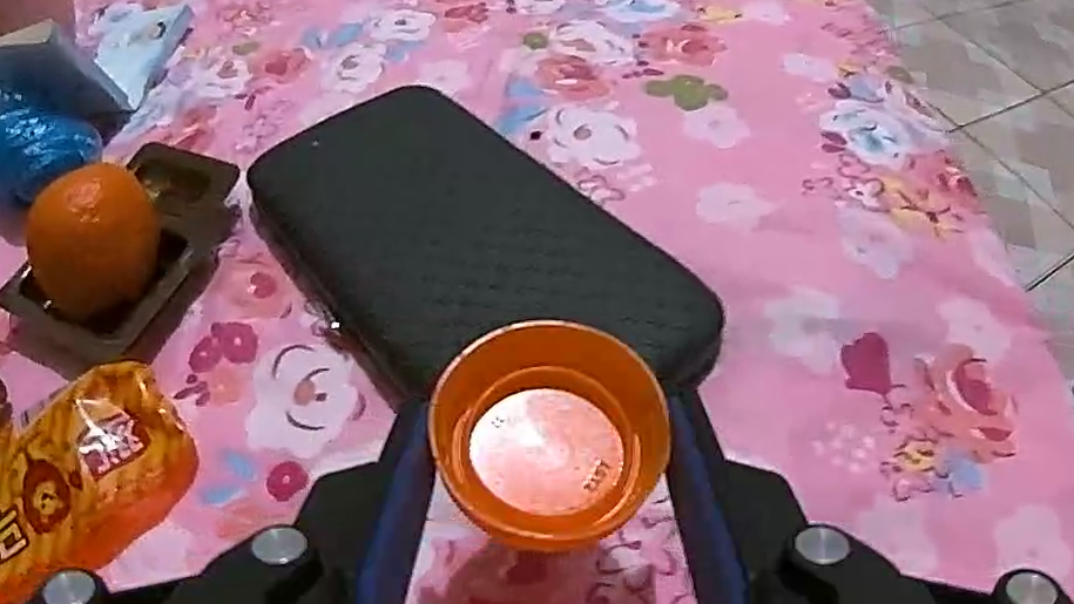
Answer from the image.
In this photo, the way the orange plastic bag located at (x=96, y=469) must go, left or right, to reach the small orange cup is right.
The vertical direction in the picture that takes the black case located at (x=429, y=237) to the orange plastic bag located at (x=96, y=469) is down.
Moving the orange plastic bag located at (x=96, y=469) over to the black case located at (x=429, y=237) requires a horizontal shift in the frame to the right.
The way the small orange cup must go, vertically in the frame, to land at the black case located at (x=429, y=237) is up.
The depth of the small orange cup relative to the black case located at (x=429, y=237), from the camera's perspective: closer.
